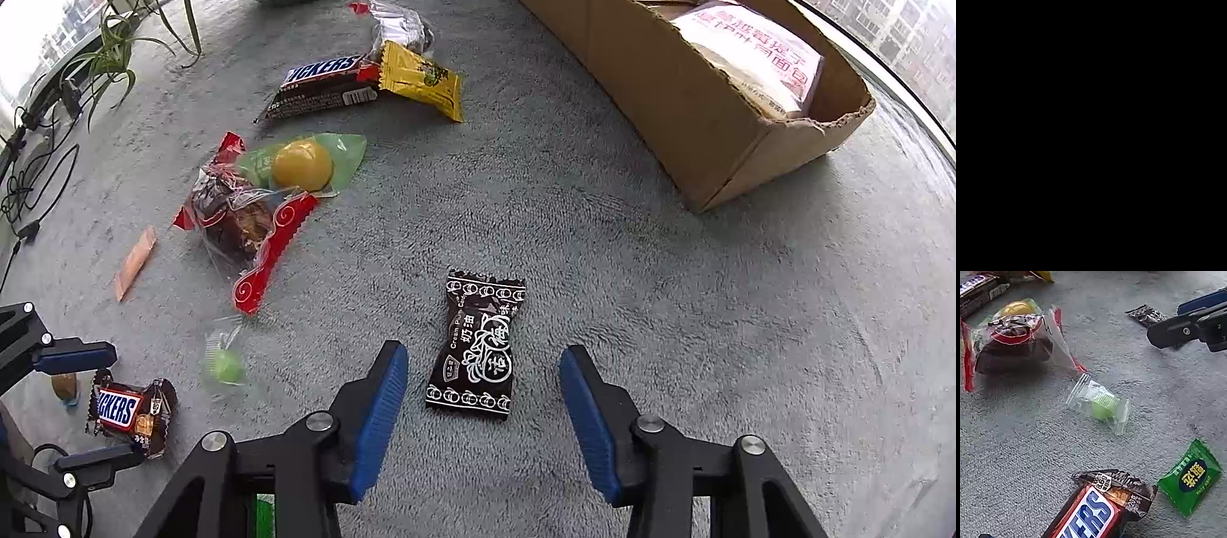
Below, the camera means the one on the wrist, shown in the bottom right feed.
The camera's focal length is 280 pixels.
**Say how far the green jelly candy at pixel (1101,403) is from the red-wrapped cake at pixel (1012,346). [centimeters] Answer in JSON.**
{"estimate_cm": 5.9}

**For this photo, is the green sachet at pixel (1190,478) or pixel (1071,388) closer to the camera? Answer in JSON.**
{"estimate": "green sachet at pixel (1190,478)"}

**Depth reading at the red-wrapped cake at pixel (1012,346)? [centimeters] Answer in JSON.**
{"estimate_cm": 15.2}

